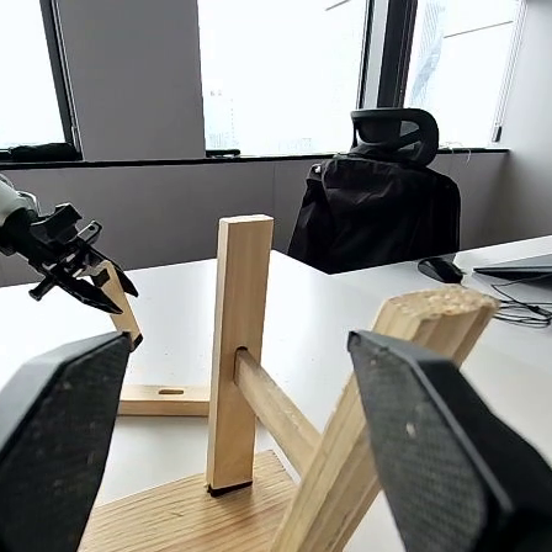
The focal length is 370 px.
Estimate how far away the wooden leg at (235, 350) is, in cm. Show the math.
Actual size ≈ 21.6 cm
Opposite edges: (224, 490), (247, 216)
Apparent size = √((247 − 224)² + (490 − 216)²) = 275 px
Depth = focal length × actual size ÷ apparent size = 370 × 21.6 ÷ 275 = 29.1 cm
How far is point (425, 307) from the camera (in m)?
0.13
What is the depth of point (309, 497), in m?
0.19
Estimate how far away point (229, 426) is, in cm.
29.4
